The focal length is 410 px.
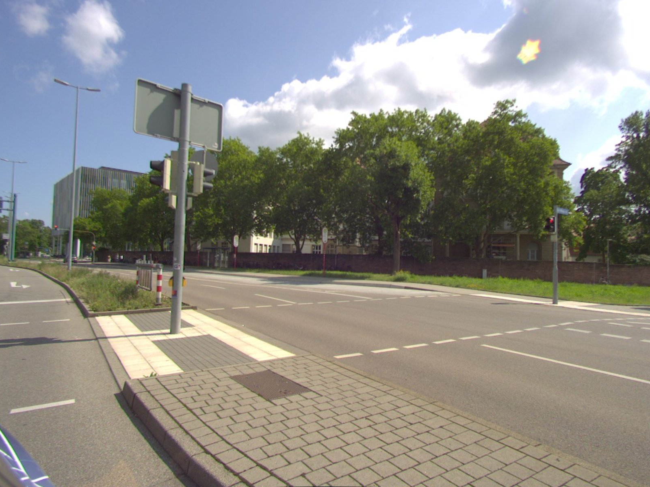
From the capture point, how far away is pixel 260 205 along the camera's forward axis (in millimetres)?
49573

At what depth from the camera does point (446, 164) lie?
155ft

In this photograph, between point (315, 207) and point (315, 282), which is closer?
point (315, 282)

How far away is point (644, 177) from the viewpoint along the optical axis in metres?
51.1

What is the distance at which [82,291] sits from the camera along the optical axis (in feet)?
46.8

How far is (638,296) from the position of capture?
732 inches

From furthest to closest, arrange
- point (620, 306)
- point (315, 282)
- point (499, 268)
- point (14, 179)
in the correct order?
point (14, 179), point (499, 268), point (315, 282), point (620, 306)

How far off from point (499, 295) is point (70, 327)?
50.6 ft

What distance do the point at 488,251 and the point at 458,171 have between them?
19530mm

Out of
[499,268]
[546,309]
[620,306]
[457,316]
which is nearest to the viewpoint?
[457,316]

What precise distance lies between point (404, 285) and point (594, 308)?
360 inches

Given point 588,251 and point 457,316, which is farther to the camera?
point 588,251

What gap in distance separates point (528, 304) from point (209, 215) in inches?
1706

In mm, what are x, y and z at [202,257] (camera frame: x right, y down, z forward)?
(-18488, 2056, 61567)

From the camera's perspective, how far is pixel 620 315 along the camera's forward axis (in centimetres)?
1252

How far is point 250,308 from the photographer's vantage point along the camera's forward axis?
11.6 m

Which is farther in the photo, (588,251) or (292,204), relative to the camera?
(588,251)

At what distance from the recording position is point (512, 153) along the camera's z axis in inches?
1590

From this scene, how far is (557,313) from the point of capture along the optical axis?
11333 mm

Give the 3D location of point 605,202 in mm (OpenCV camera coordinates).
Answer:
(46789, -6644, 67202)

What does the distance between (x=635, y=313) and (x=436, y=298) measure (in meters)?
6.34

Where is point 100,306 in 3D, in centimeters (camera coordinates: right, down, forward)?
(-569, 156, 1031)

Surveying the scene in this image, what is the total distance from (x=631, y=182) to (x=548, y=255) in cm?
2385
